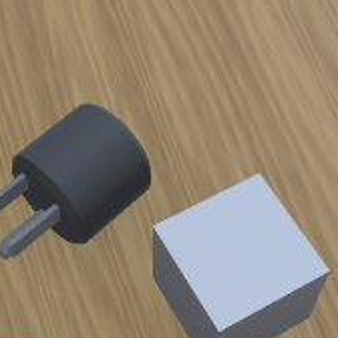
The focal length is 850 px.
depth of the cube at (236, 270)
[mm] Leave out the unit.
198
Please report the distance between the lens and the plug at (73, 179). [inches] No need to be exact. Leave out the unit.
8
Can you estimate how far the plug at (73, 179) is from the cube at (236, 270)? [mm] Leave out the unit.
47
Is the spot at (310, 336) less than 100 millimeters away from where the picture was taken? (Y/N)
N
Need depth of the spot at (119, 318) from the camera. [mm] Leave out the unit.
224
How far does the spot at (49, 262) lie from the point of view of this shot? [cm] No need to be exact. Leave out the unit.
23
